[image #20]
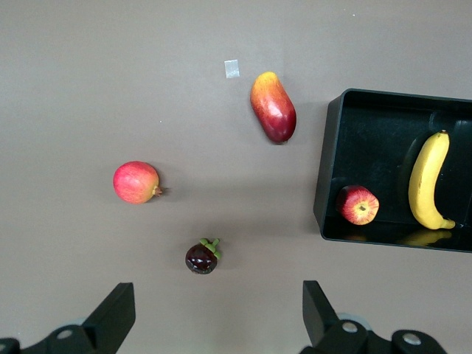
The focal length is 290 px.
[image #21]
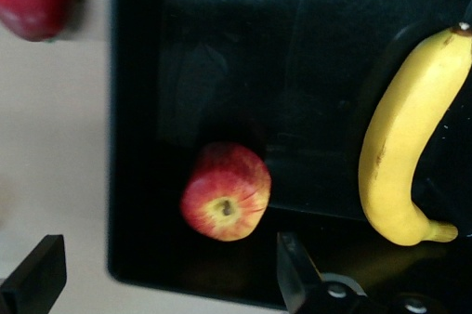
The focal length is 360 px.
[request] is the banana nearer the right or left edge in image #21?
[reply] right
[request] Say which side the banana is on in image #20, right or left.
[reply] right
